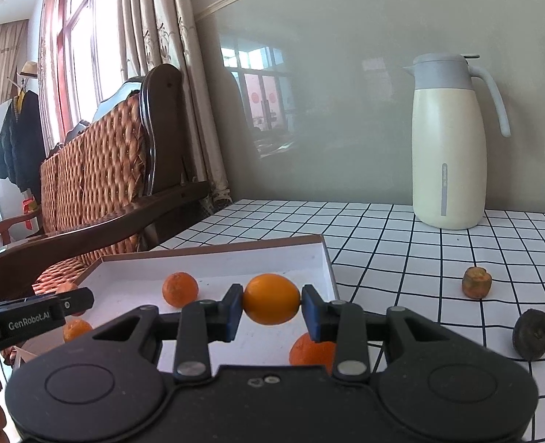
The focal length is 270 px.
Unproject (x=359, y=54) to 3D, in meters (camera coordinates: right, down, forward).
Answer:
(0.172, -0.333, 0.449)

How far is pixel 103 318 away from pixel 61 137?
5.828 ft

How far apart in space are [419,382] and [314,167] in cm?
57.7

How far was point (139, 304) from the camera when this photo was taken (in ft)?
1.007

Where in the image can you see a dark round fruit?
(532, 334)

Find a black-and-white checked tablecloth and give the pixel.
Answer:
(407, 249)

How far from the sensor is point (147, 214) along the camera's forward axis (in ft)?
1.743

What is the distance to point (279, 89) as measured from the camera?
570 millimetres

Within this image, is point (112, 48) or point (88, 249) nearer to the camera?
point (88, 249)

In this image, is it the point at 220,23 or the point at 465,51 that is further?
the point at 220,23

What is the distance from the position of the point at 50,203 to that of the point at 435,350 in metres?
1.754

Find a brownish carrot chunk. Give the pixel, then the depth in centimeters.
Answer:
(477, 282), 21.1 centimeters

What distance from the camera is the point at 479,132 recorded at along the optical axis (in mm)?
302

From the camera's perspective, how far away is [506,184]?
0.377 metres

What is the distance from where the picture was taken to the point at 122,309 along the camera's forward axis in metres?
0.299

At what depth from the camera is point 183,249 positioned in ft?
1.129

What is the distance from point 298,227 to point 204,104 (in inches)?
16.69

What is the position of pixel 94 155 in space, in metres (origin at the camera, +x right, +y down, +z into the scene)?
(-0.601, -0.225, 0.759)

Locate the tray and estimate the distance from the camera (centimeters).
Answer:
(230,352), 22.1 centimeters

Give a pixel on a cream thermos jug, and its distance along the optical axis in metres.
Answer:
(449, 143), 0.318 metres

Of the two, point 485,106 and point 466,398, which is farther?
point 485,106

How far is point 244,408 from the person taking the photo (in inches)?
1.75
